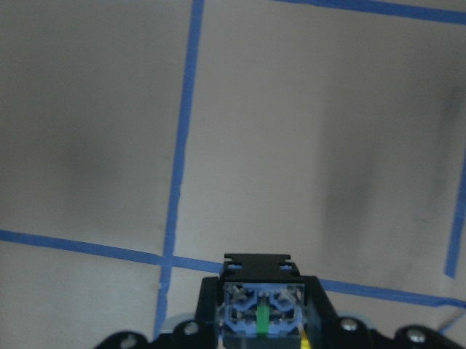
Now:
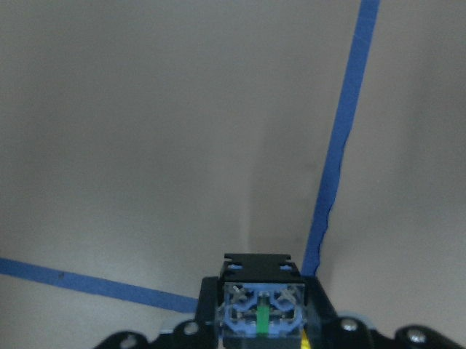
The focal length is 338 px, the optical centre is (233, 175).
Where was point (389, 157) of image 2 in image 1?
[207, 149]
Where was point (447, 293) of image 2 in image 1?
[250, 232]
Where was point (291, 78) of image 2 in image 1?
[143, 103]
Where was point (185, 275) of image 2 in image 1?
[88, 229]
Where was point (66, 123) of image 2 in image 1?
[8, 137]
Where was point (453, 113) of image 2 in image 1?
[244, 119]
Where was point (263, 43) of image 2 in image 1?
[125, 82]
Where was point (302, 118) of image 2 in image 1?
[152, 127]
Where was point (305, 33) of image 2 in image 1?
[149, 74]
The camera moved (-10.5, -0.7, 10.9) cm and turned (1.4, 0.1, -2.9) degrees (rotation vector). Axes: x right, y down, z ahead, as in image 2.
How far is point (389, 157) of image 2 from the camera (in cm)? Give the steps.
In image 1: (207, 149)
Lens distortion: small
Corrected for the turn = (207, 149) rotated by (-1.4, -0.1, 2.9) degrees = (208, 156)
Disparity in x = 208 − 389 = -181 px
Pixels from centre = 208 − 233 = -25 px
Depth = (focal length × move right − pixels from centre × move ahead) ÷ disparity = (338 × (-10.5) − (-25) × 10.9) ÷ (-181) = (-3549 − (-272.5)) ÷ (-181) = -3276.5 ÷ (-181) = 18.1 cm
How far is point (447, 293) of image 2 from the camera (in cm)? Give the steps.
In image 1: (250, 232)
Lens distortion: small
Corrected for the turn = (250, 232) rotated by (-1.4, -0.1, 2.9) degrees = (246, 241)
Disparity in x = 246 − 447 = -201 px
Pixels from centre = 246 − 233 = 13 px
Depth = (focal length × move right − pixels from centre × move ahead) ÷ disparity = (338 × (-10.5) − 13 × 10.9) ÷ (-201) = (-3549 − 141.7) ÷ (-201) = -3690.7 ÷ (-201) = 18.4 cm
